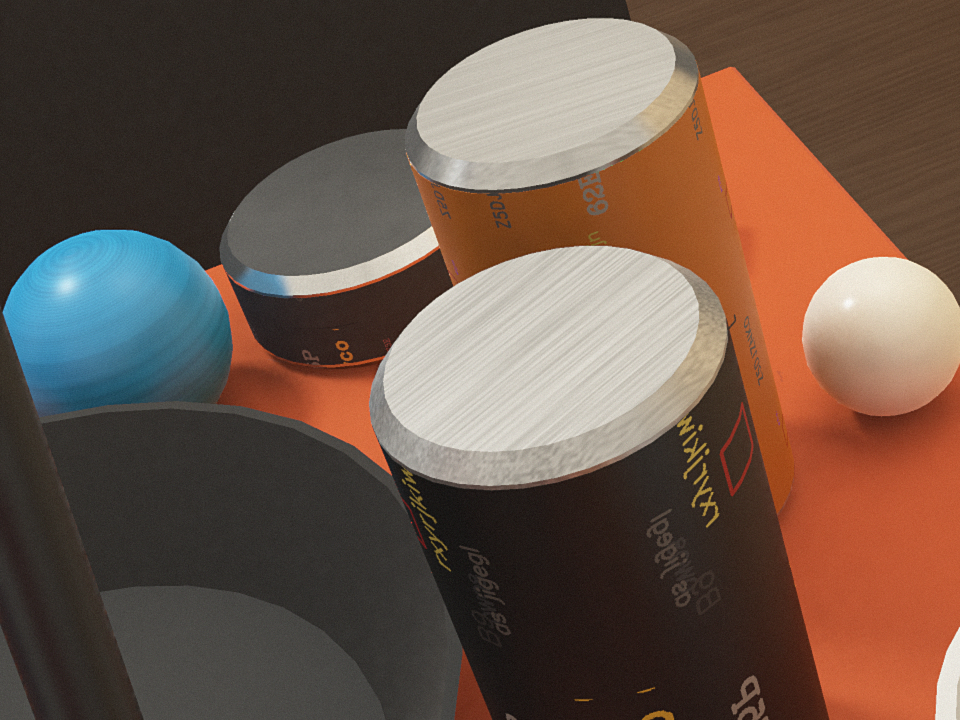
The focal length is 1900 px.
Can you tell how far point 248,679 is from the camera in mm? ~466 millimetres.
Report the depth value at point 725,464. (Unit: mm) ~330 millimetres.
Distance of the ball at pixel 882,336 from the lens in mm? ~456 millimetres.
Can you tell me whether point 486,491 or point 776,27 is closer to the camera? Point 486,491.
What depth would a depth sensor at the camera report for the can at pixel 335,253 in mm? ~552 millimetres.
Which is farther from the spot the photo was taken from, point 758,83 or point 591,123? Point 758,83.
Distance of the can at pixel 335,253 relative to point 725,464 in mm? ~242 millimetres.
Say the depth of point 781,492. (Unit: mm) ~458 millimetres.
